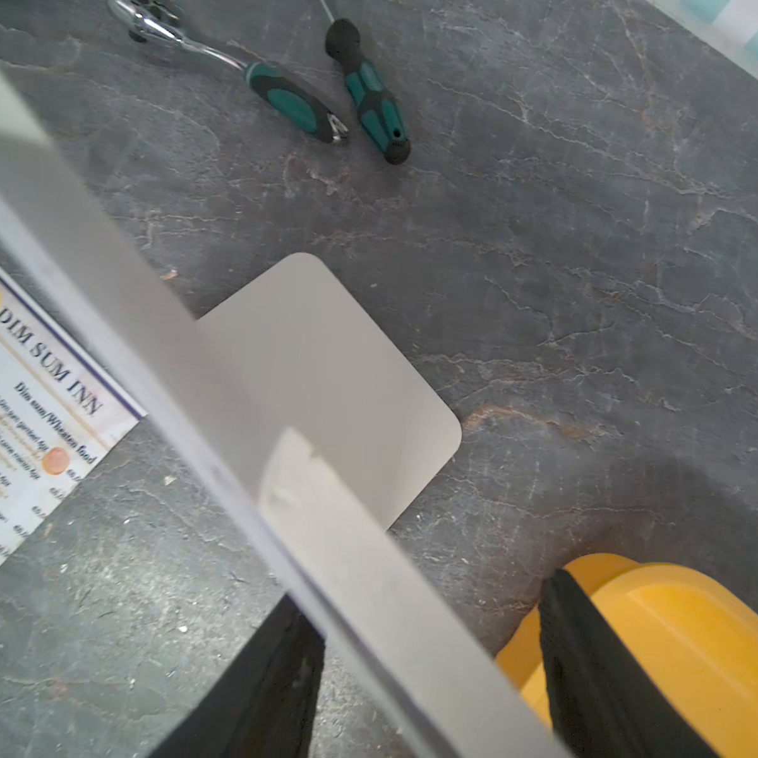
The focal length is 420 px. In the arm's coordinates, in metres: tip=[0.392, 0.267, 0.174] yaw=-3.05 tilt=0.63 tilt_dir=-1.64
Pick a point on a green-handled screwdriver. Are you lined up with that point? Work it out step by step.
Green-handled screwdriver: pixel (377, 106)
Spot straight below the gripper: (402, 503)
Offset right in the picture ≈ -0.021 m
Offset up in the picture ≈ 0.221 m
Picture right, in the arm's axes = (cos(yaw), sin(yaw)) = (cos(-3.05), sin(-3.05)) = (-0.996, -0.091)
Picture up, in the arm's axes = (-sin(yaw), cos(yaw)) = (0.091, -0.996)
Move = offset right × picture right + offset up × picture up = -0.021 × (-0.996, -0.091) + 0.221 × (0.091, -0.996) = (0.041, -0.218) m
New position = tip + move = (0.392, 0.267) + (0.041, -0.218) = (0.433, 0.049) m
Length of the move = √(0.041² + (-0.218)²) = 0.222 m
Lined up (within 0.02 m)? 0.222 ≥ 0.02, so no
